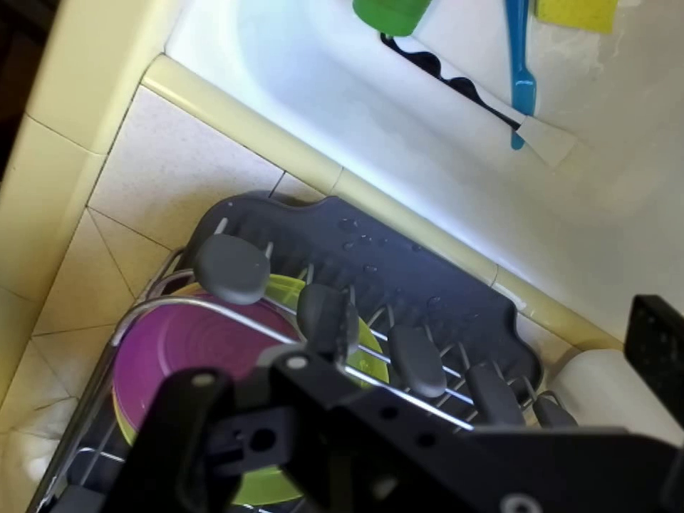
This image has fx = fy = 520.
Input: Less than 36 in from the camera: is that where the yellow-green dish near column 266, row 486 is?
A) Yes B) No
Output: A)
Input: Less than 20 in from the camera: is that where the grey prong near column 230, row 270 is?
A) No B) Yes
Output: B)
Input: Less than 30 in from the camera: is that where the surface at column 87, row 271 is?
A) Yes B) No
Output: A)
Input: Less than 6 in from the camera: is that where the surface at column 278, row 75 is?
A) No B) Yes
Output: A)
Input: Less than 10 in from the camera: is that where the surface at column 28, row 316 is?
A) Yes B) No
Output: B)
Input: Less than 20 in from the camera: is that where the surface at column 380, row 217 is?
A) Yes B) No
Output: A)
